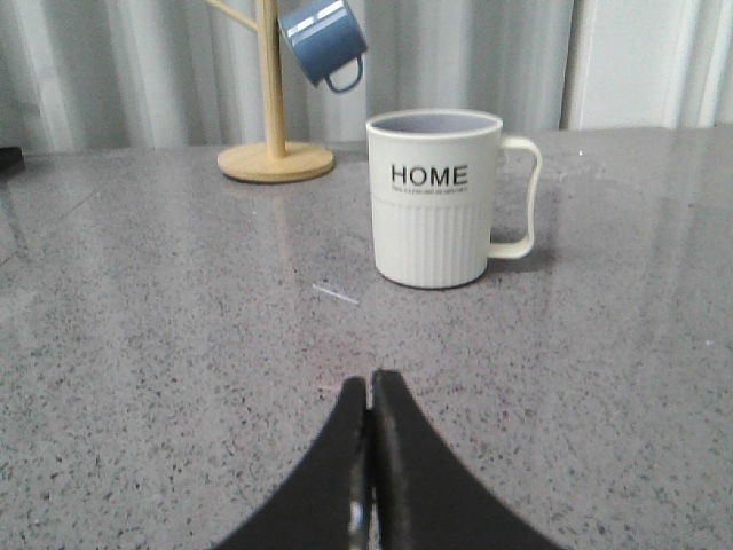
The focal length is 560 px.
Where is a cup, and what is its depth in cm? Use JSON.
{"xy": [433, 157], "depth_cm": 31.8}
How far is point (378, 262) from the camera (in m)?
0.375
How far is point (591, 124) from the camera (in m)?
0.758
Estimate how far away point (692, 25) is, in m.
0.699
